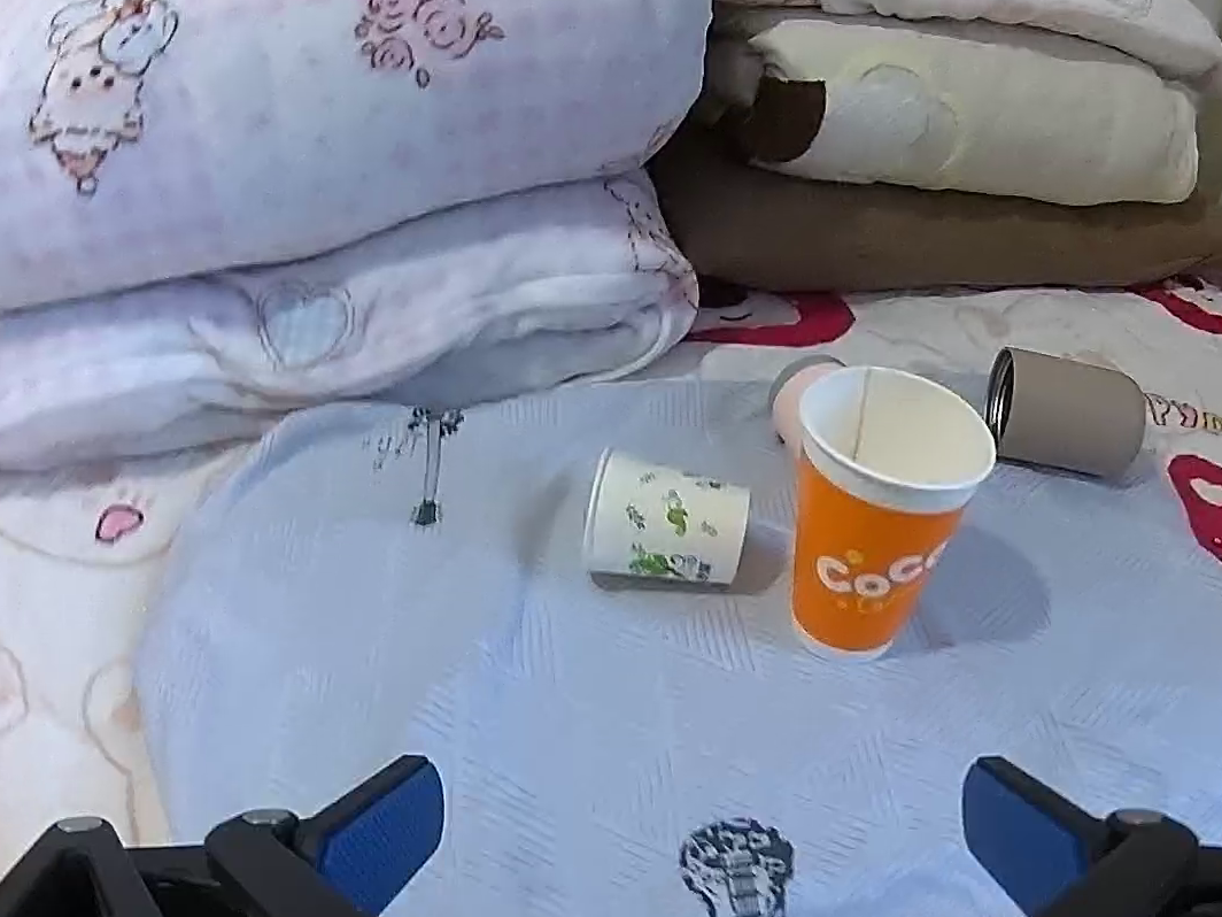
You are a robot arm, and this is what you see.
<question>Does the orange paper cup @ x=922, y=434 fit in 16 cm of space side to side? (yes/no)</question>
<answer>Yes.</answer>
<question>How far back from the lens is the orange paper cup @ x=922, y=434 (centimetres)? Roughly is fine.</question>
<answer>About 40 cm.</answer>
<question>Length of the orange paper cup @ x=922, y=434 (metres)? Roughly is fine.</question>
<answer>About 0.14 m.</answer>
